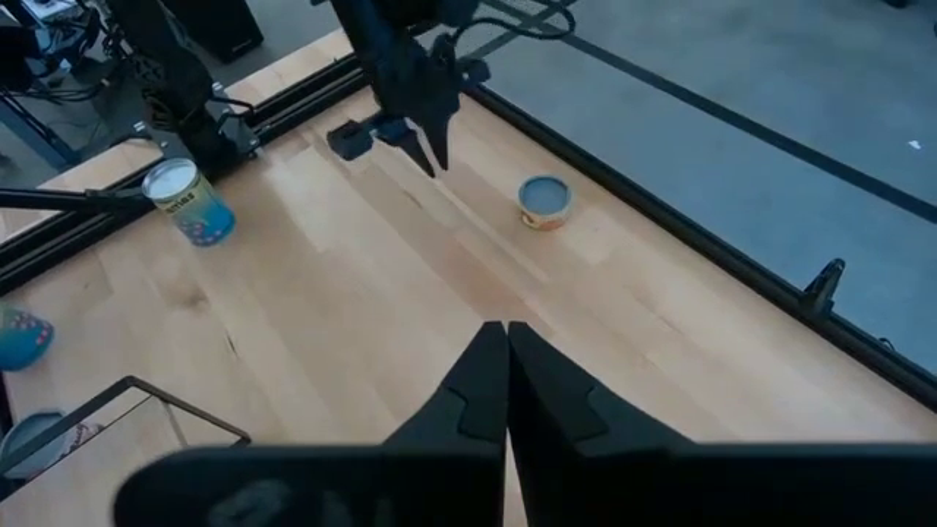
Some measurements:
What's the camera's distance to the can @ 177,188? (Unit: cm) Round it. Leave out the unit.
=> 57
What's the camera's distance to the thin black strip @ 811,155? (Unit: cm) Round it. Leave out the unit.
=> 169
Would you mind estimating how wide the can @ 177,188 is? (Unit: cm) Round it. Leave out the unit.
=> 6
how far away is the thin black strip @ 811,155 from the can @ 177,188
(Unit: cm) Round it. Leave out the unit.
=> 196
